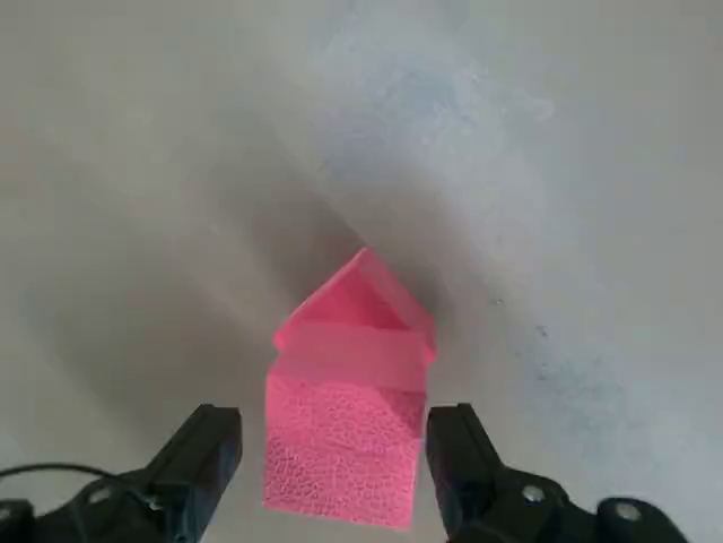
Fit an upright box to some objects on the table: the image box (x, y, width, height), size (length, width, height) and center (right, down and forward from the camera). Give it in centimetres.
pink foam block: [264, 250, 170, 278]; [7.9, 7.4, 12.5]; [-0.2, 4.8, 21.7] cm

